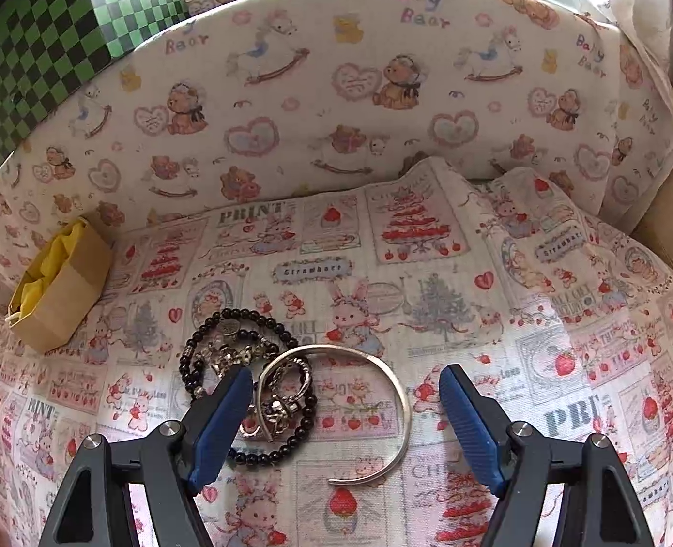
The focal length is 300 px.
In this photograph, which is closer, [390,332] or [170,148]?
[390,332]

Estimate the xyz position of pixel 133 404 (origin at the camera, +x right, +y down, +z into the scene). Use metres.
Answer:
(-0.116, 0.072, 0.128)

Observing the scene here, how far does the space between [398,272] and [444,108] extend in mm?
112

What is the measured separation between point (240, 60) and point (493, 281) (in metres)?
0.183

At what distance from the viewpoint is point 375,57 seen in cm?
13.6

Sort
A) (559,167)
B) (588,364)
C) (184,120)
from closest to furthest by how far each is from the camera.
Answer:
(588,364), (184,120), (559,167)

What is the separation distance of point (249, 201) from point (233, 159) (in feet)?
0.131

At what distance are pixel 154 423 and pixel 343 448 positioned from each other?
0.333 feet

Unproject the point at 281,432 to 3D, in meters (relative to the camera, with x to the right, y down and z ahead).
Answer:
(-0.024, 0.068, 0.113)

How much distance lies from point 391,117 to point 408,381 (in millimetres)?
153

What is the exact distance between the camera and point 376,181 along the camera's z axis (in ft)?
0.687

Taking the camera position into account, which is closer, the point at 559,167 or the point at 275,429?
the point at 275,429

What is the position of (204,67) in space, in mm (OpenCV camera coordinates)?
(-77, -121, 129)

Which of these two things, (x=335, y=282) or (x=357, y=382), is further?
(x=335, y=282)

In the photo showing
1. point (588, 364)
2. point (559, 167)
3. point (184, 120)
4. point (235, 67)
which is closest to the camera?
point (588, 364)

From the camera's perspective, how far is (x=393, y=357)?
0.427ft

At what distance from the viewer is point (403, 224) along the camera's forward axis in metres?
0.176

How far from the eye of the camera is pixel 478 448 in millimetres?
69

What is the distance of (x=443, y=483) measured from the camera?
0.091 metres

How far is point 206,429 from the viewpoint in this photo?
71 mm

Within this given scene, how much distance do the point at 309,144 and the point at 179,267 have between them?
0.121 meters

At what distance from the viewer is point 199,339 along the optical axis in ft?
0.469

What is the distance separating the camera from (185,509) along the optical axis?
0.042 meters
